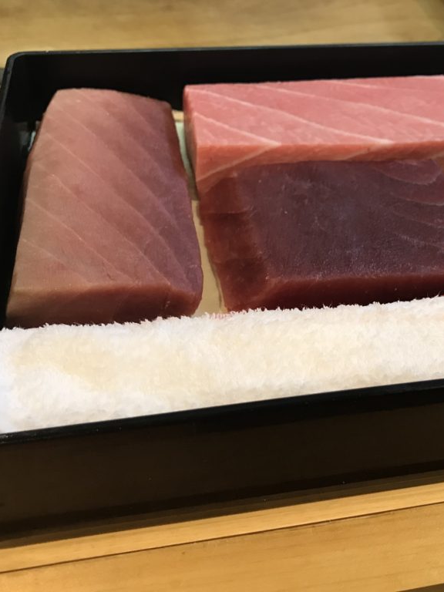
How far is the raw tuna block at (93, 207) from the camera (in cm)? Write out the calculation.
Opposite edges: (103, 89), (103, 322)
Physical span ~ 12.2 cm
Span in pixels = 322 - 89 = 233 px
Focal length ~ 640 px
Depth = focal length * physical span / span in pixels = 640 * 12.2 / 233 = 33.5 cm
